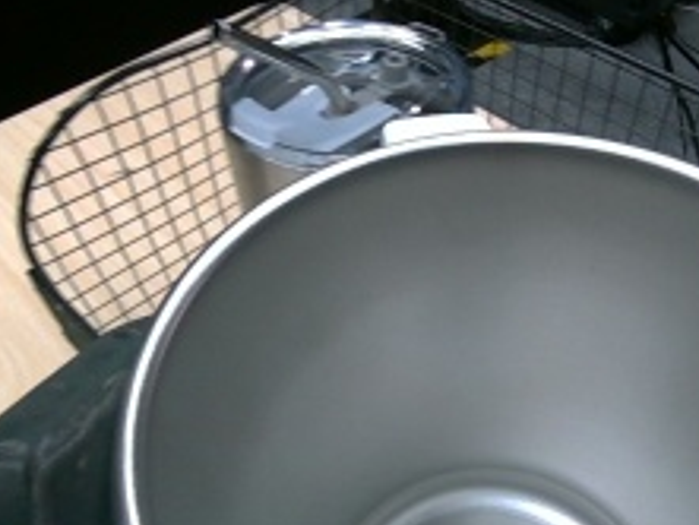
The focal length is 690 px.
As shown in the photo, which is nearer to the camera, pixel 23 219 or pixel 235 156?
pixel 235 156

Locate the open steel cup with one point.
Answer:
[545, 419]

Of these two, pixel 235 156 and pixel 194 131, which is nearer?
pixel 235 156

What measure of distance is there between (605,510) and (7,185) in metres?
0.483

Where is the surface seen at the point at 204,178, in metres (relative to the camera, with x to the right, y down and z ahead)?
(-0.095, -0.056, 0.483)

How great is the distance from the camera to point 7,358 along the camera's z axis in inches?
15.69

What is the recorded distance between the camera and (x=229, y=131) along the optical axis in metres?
0.228

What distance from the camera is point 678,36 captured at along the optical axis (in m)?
1.605

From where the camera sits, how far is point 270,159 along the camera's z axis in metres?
0.220

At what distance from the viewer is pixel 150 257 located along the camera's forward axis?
43.8cm

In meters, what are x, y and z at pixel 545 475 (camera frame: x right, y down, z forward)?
(0.031, 0.033, 0.103)

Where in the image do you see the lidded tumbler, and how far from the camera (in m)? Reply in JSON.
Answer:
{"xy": [340, 83], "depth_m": 0.227}

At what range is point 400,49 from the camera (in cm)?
25.1

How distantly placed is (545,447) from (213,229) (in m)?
0.369

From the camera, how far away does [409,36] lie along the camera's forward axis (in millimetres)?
255

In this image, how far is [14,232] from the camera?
0.463 m

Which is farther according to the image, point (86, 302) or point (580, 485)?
point (86, 302)

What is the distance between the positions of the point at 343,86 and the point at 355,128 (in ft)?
0.047
